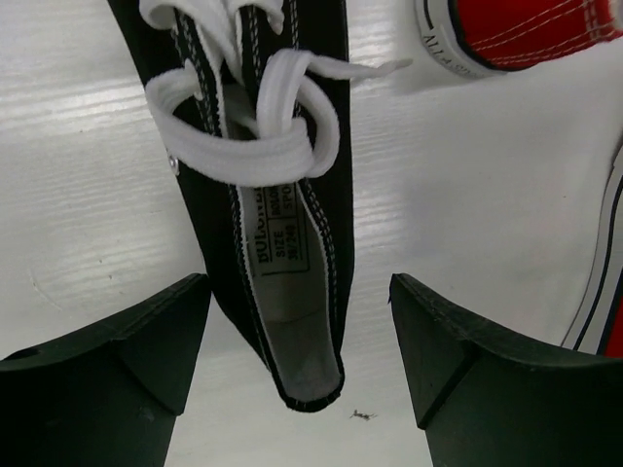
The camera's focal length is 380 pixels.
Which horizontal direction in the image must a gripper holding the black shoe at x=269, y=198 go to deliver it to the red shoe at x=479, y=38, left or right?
Right.
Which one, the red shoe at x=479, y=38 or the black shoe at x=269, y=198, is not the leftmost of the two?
The red shoe.
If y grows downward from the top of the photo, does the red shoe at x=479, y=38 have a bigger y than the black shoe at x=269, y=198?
No.
